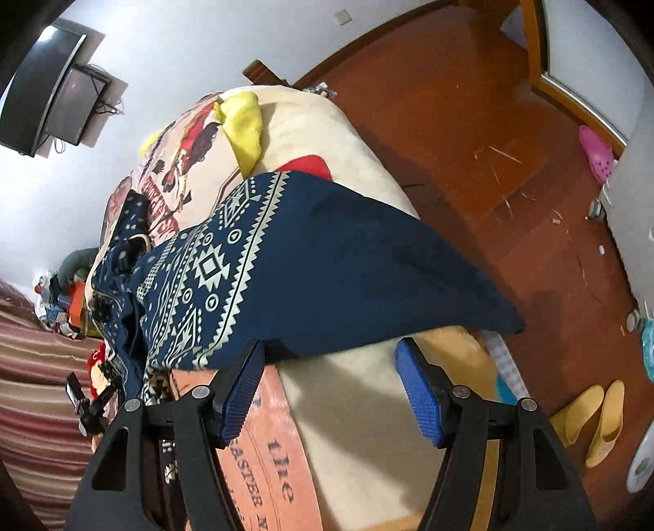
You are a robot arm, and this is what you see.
As far as I can tell, pixel 344,222 is 14.6 cm from the camera.
Measured from the camera, pixel 280,158 is 28.2 cm away.
The estimated distance from pixel 405,151 to pixel 280,158 is 64.3 cm.
The camera is separated from pixel 405,151 by 76.3 cm.
Seen from the camera, pixel 267,359 lies at a depth of 12.6 cm.
From the camera's viewpoint, the farther of pixel 439,118 and pixel 258,204 is pixel 439,118.
The distance between the lens and pixel 442,291 is 12.0 cm.
